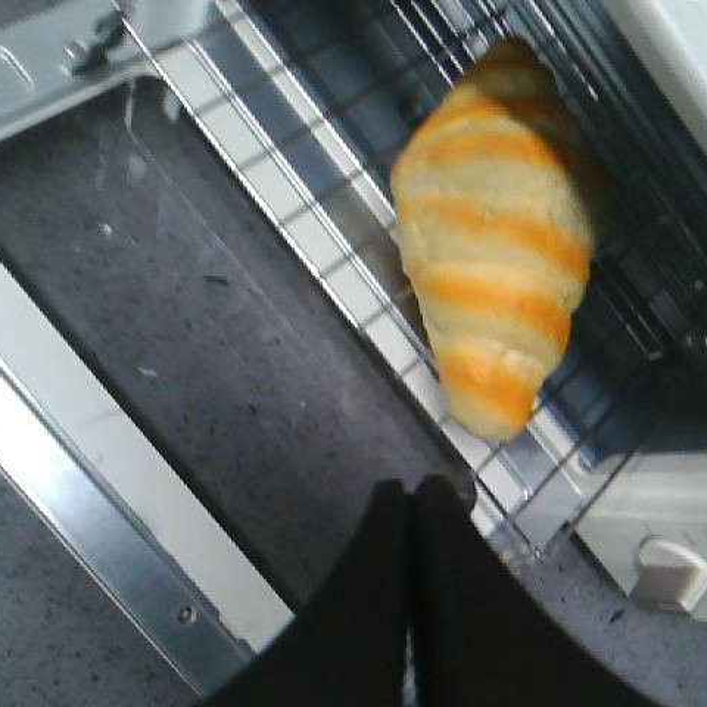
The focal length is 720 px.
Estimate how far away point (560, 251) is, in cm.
24.8
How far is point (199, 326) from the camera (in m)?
0.299
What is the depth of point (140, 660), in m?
0.266
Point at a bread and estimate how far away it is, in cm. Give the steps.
Location: (498, 187)
Opposite edges: (458, 82), (552, 371)
Size in pixels = √((552 − 458)² + (371 − 82)²) = 304 px
True size ≈ 10.8 cm
Distance from the camera = focal length × true size ÷ size in pixels = 720 × 10.8 ÷ 304 = 25.6 cm
